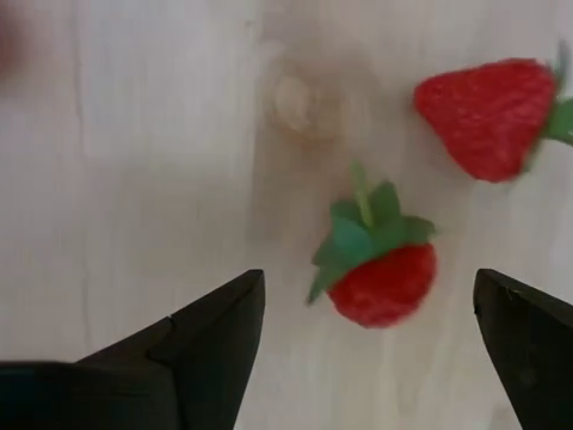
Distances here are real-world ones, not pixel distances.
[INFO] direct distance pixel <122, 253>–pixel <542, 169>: 5 in
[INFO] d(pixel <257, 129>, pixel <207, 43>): 1 in
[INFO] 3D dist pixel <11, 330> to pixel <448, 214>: 5 in
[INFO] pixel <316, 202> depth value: 5 in
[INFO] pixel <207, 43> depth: 4 in
